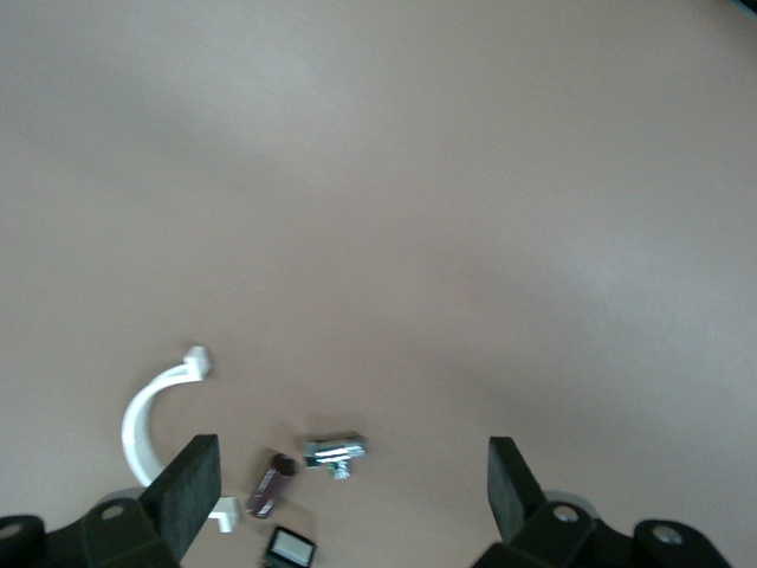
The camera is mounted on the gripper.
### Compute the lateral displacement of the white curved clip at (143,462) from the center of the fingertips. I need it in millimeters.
left by 236 mm

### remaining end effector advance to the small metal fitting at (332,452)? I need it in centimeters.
28 cm

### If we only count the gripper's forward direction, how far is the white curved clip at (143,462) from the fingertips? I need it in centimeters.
29 cm

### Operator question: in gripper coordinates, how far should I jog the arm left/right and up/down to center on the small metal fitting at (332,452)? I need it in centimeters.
left by 4 cm, down by 12 cm

